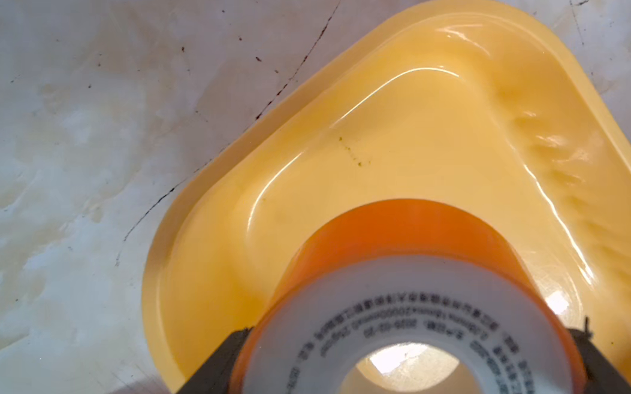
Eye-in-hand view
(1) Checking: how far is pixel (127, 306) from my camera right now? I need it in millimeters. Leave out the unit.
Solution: 208
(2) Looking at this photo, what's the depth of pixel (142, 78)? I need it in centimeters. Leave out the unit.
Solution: 18.5
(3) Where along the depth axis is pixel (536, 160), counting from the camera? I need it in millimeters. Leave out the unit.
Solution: 173
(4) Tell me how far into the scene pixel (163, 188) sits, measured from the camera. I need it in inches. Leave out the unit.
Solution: 7.7
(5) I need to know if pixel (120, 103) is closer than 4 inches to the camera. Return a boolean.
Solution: False
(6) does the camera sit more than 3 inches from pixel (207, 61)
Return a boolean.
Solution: True
